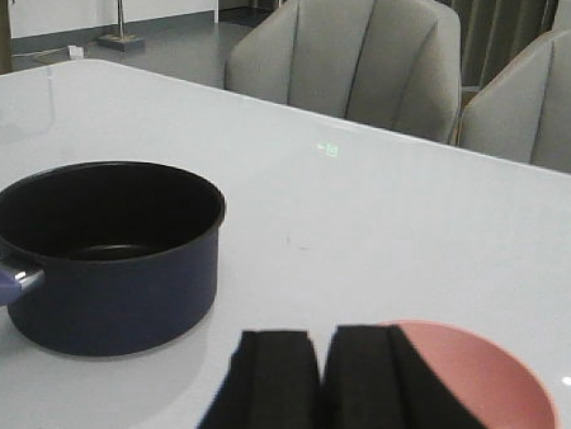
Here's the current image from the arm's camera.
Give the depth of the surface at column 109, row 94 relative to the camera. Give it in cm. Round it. 101
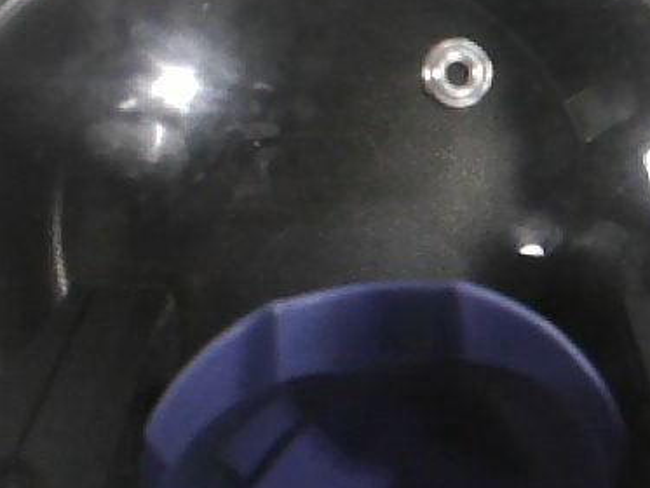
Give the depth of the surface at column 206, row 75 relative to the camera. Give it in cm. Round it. 20
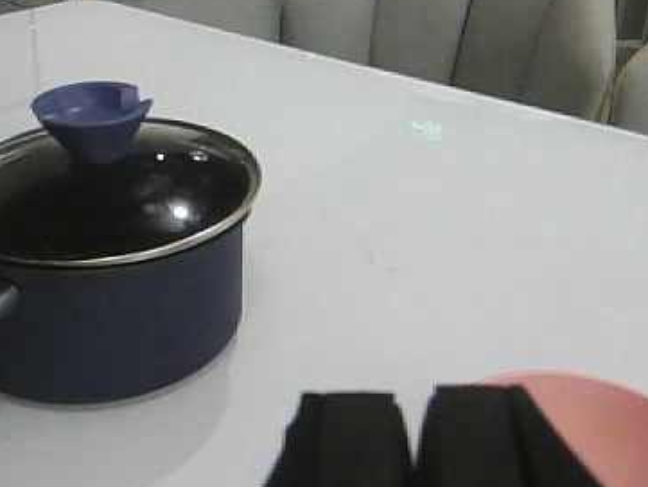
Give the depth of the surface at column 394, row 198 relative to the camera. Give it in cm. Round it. 71
